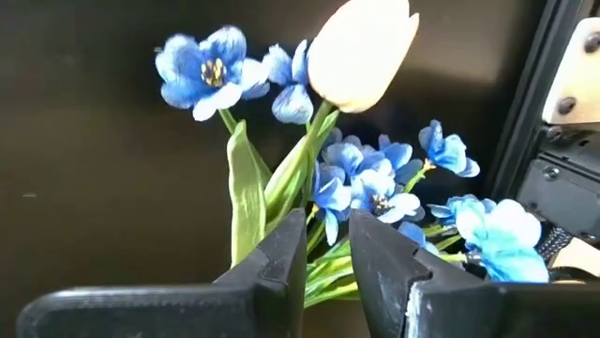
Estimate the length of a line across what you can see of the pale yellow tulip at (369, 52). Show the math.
True size ~ 3.5 cm
Edges: (325, 24), (397, 70)
Size in pixels = sqrt((397 - 325)**2 + (70 - 24)**2) = 85 px
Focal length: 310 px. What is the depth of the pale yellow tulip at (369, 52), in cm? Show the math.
Depth = focal length * true size / size in pixels = 310 * 3.5 / 85 = 12.8 cm
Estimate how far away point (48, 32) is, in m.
0.110
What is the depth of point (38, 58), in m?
0.113
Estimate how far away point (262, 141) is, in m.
0.147
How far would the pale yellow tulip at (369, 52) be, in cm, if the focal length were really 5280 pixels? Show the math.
Depth = focal length * true size / size in pixels = 5280 * 3.5 / 85 = 217.4 cm
